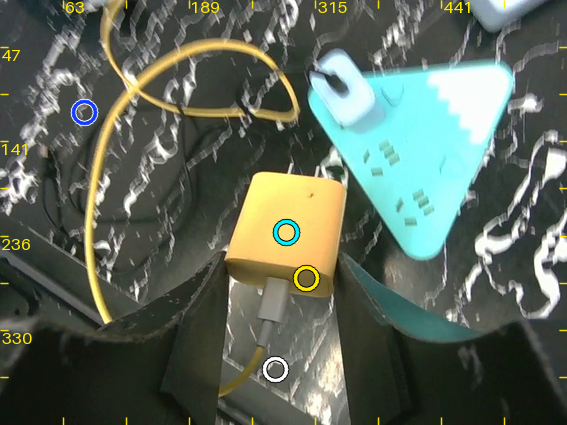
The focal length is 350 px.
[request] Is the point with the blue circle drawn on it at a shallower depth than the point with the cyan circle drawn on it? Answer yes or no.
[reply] No.
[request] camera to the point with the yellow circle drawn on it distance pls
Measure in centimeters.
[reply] 12.8 centimeters.
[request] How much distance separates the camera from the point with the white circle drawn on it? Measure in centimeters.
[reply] 27.9 centimeters.
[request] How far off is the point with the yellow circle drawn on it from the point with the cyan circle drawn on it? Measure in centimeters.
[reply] 1.9 centimeters.
